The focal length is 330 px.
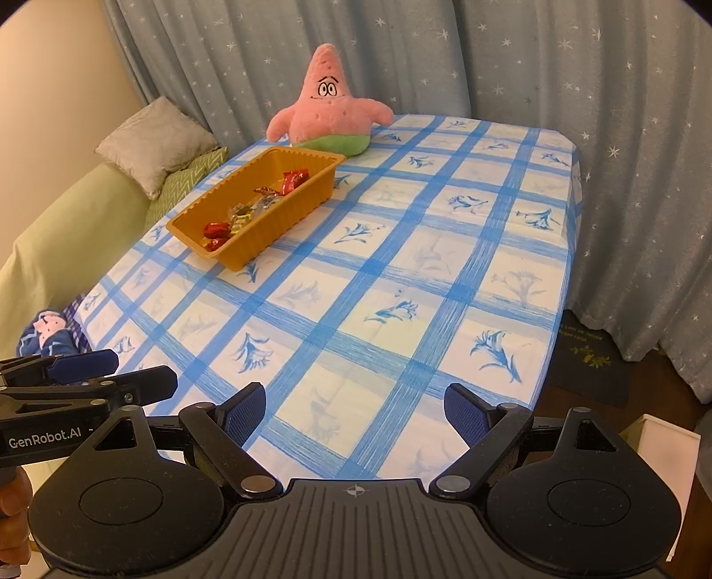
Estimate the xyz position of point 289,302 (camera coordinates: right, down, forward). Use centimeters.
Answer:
(-8.2, -0.7, 40.7)

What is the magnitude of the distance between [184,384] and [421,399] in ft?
0.900

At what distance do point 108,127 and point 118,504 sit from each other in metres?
1.899

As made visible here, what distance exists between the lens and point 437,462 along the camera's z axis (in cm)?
24.6

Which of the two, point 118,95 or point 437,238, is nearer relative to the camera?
point 437,238

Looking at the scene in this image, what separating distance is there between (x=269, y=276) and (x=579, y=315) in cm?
109.1

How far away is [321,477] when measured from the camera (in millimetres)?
258

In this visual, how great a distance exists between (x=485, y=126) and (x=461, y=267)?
1.565 feet

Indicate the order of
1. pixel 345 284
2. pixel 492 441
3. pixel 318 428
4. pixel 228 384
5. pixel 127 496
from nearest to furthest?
pixel 127 496 < pixel 492 441 < pixel 318 428 < pixel 228 384 < pixel 345 284

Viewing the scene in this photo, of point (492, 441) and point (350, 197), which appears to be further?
point (350, 197)

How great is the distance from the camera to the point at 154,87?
115.9cm

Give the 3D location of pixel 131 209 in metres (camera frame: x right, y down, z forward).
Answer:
(-0.983, -0.431, 1.175)

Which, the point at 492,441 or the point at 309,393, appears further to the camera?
the point at 309,393

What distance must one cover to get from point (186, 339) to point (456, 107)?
75.9 centimetres

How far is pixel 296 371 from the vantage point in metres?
0.338

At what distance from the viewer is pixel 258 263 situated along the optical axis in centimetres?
47.3

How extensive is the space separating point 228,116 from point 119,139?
20.08 inches

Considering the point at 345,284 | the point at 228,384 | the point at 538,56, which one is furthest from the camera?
the point at 538,56

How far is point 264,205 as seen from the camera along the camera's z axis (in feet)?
1.758

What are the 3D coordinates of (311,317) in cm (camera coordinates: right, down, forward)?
(-5.1, 1.1, 38.2)

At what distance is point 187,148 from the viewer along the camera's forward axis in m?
1.192

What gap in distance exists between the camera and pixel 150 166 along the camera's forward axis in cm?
109.3

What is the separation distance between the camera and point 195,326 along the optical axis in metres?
0.419
